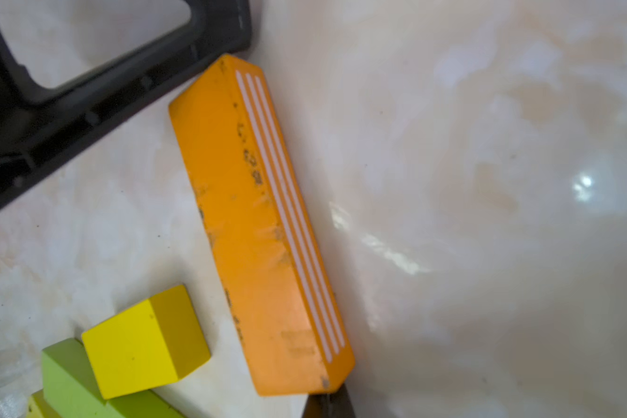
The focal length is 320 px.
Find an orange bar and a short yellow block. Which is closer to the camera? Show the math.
Orange bar: pixel (291, 334), depth ~ 8.3 cm
Short yellow block: pixel (147, 347), depth ~ 11.7 cm
Depths: 8.3 < 11.7
Answer: orange bar
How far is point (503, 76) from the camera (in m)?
0.068
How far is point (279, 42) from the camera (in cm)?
9.1
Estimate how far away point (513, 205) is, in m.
0.070
